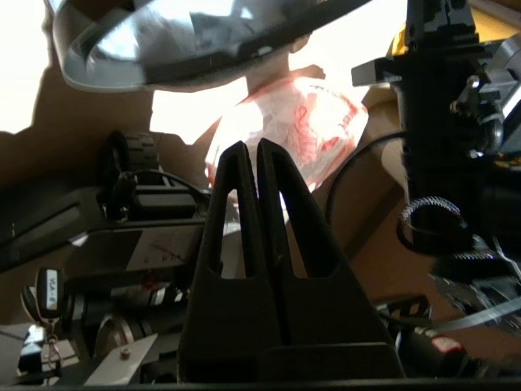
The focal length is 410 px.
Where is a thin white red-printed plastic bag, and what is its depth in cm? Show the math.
Pixel: (299, 113)
Opposite edges: (217, 128), (361, 136)
Span in the image = sqrt((361 - 217)^2 + (136 - 128)^2) = 144 px
True span: about 26.7 cm
Depth = focal length * true span / span in the image = 410 * 26.7 / 144 = 76.0 cm
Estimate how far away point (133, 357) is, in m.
0.403
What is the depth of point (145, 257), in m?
0.570
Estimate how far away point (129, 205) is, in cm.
54.4
